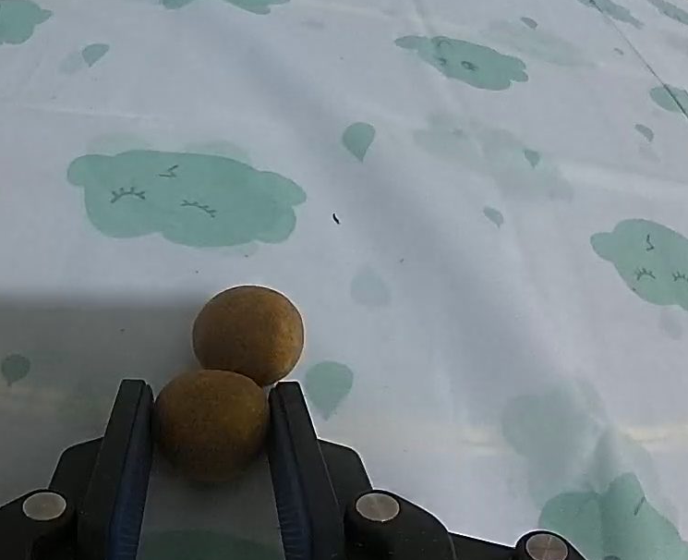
Prompt: How far off is point (x=108, y=512) from point (x=480, y=139)? Use cm.
Response: 18.8

Prompt: please estimate depth for point (x=108, y=512)
Use cm.
Response: 7.4

Prompt: Please report the distance between the lens and point (x=87, y=309). Use cm.
Response: 13.6

Prompt: In terms of distance from the camera, does point (x=525, y=318) exceed point (x=480, y=139)?
Response: no

Prompt: Of the two, point (x=73, y=71) and point (x=686, y=186), which one is farther back?
Response: point (x=686, y=186)

